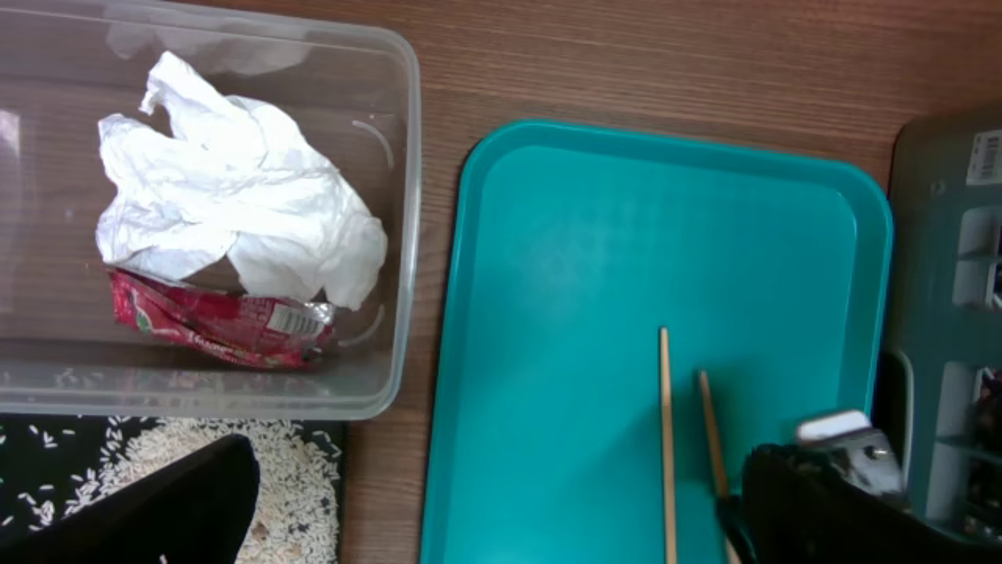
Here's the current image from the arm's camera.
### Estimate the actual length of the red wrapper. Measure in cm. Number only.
12.3

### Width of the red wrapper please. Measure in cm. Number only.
3.9

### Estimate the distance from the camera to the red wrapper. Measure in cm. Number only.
30.7

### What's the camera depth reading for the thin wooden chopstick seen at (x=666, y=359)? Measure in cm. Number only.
35.3

